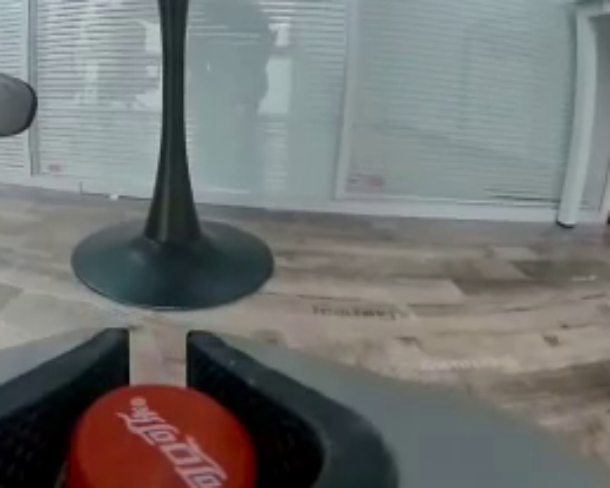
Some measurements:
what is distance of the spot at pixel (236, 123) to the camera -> Maybe 39.5 inches.
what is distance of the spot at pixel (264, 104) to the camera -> Maybe 39.2 inches.
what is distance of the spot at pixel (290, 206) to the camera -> Maybe 44.1 inches.
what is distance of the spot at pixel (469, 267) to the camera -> Maybe 34.3 inches.
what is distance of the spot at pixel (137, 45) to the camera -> Maybe 35.0 inches.
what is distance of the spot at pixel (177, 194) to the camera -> Maybe 25.8 inches.
